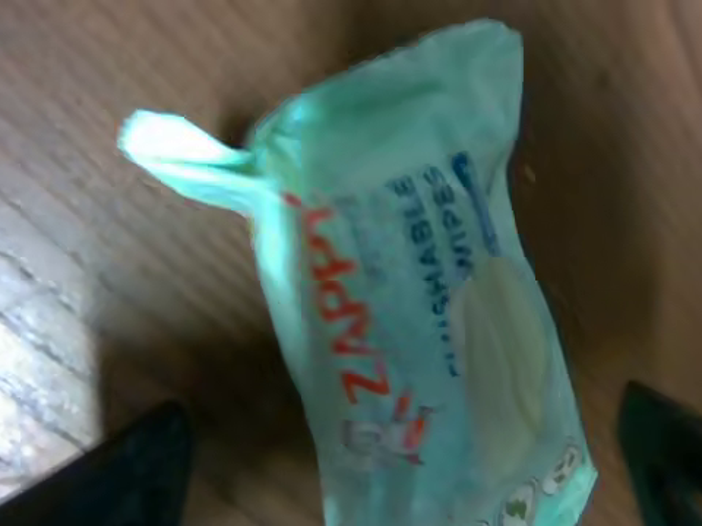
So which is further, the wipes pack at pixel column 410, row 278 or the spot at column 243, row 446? The spot at column 243, row 446 is the more distant one.
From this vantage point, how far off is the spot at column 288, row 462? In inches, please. I'd say 4.4 in.
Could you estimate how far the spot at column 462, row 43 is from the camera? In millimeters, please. 88 mm, roughly.
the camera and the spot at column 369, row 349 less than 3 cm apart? no
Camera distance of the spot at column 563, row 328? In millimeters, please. The camera is 129 mm from the spot at column 563, row 328.
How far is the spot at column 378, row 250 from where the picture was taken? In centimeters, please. The spot at column 378, row 250 sits about 7.1 cm away.
